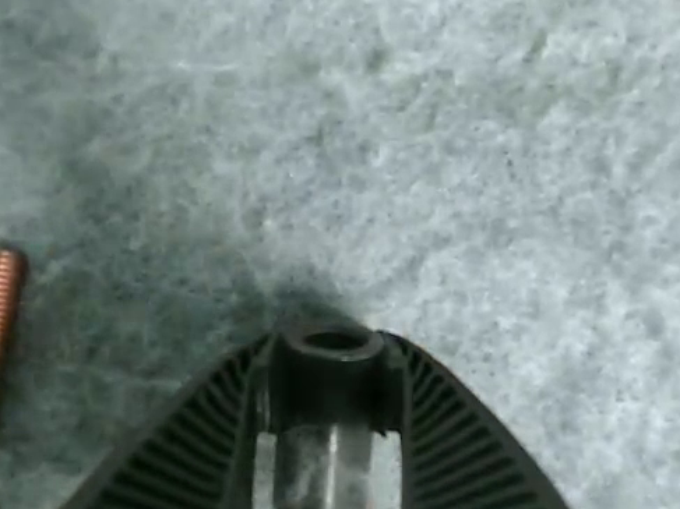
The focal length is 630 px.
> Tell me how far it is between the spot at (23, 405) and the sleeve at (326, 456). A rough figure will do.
7 cm
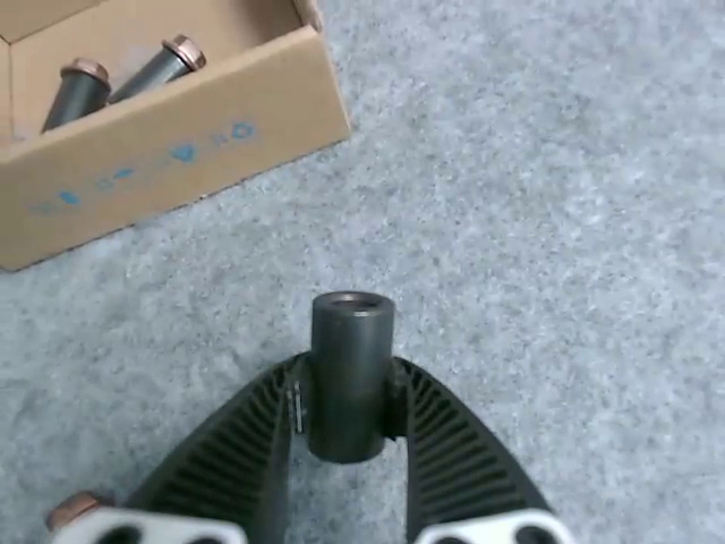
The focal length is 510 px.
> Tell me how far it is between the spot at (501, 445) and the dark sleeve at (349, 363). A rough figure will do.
4 cm
